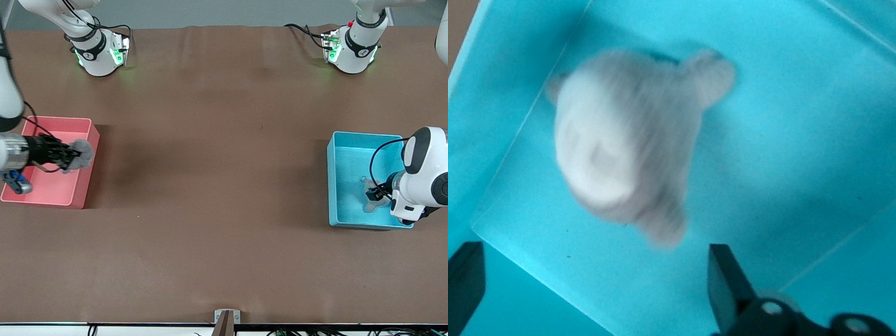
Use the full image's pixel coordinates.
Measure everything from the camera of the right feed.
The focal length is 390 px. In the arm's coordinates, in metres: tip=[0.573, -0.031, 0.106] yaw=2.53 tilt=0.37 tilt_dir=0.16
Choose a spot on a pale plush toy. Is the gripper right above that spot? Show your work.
Pale plush toy: at (626, 146)
Spot straight below the gripper: (648, 156)
Offset right in the picture ≈ 0.007 m, after correcting for the viewing angle (in raw pixels, the point is left of the landing spot)
Offset up in the picture ≈ 0.045 m
Picture right, in the arm's axes = (cos(yaw), sin(yaw)) = (cos(2.53), sin(2.53)) = (-0.819, 0.574)
Picture up, in the arm's axes = (-sin(yaw), cos(yaw)) = (-0.574, -0.819)
Move = offset right × picture right + offset up × picture up = 0.007 × (-0.819, 0.574) + 0.045 × (-0.574, -0.819) = (-0.032, -0.033) m
Target = tip + move = (0.573, -0.031) + (-0.032, -0.033) = (0.541, -0.064) m
Distance to move = √((-0.032)² + (-0.033)²) = 0.046 m
Lined up (within 0.02 m)? 0.046 ≥ 0.02, so no
